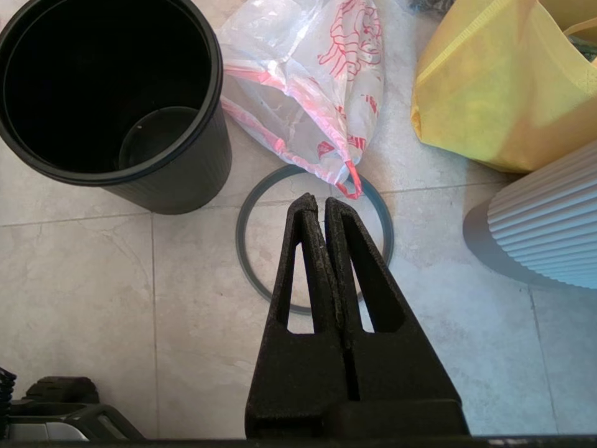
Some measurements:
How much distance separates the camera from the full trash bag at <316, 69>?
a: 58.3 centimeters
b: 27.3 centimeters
a: 58.3 centimeters
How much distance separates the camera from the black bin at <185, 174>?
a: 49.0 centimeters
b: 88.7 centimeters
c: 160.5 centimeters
a: 49.0 centimeters
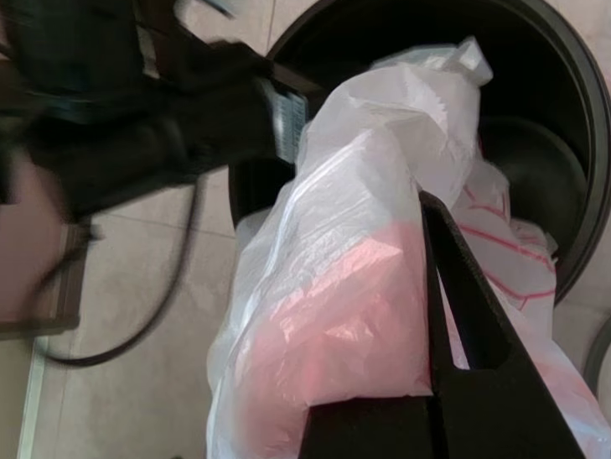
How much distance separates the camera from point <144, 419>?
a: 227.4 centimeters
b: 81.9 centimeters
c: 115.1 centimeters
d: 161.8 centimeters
b: 81.9 centimeters
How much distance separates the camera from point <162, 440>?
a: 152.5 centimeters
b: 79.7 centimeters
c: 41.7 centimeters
b: 79.7 centimeters
